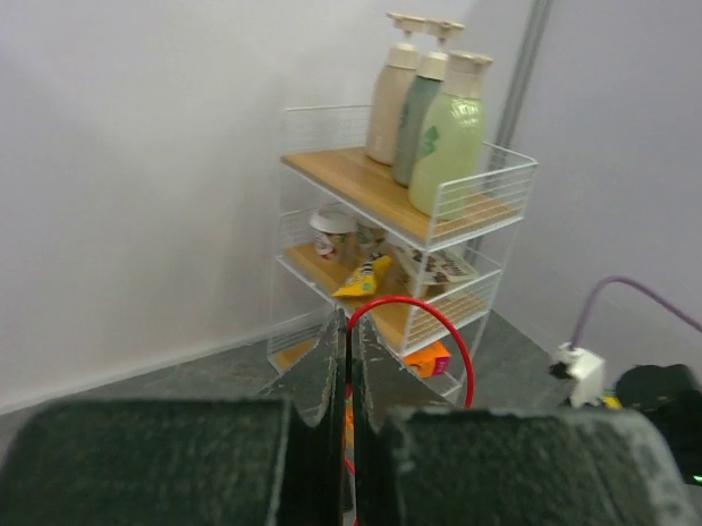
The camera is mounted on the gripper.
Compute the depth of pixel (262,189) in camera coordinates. approx. 79.3 cm
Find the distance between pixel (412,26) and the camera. approx. 59.6 cm
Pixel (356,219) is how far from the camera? approx. 72.4 cm
